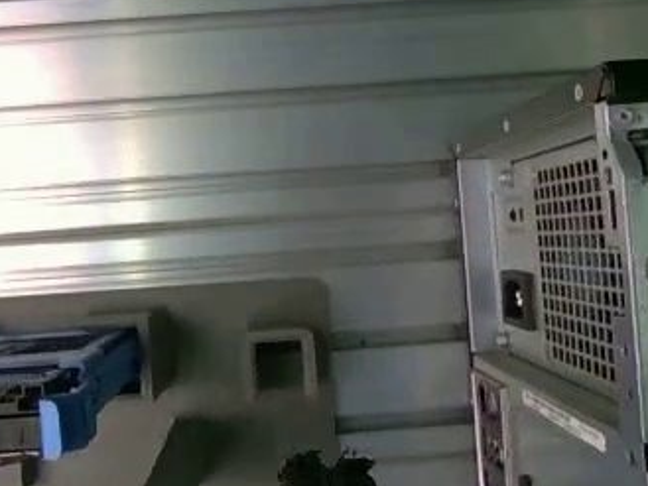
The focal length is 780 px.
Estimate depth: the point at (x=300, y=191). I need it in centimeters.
37.5 centimeters.
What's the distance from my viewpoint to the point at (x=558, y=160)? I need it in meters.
0.287 meters.
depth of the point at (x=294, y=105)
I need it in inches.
14.8 inches.
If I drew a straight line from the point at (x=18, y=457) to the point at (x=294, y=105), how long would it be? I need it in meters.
0.216 meters.
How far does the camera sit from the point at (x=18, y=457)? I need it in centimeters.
21.6 centimeters.
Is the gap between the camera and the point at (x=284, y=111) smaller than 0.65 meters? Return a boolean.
True
